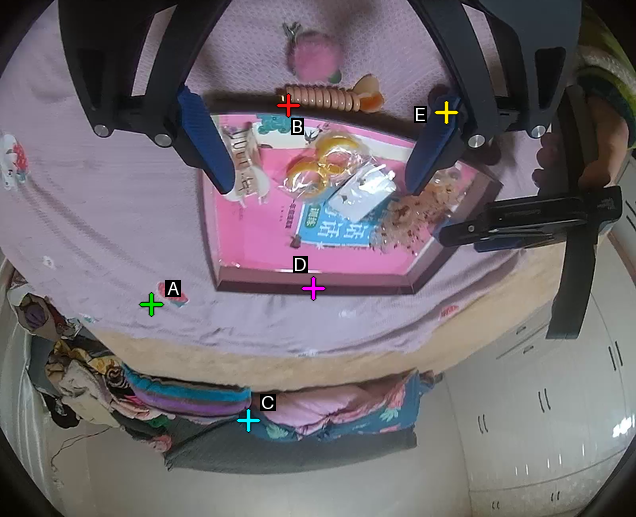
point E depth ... 2.6in.
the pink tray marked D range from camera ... 13.2in.
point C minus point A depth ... 24.6in.
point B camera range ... 6.2in.
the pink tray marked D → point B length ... 9.4in.
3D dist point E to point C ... 52.5in.
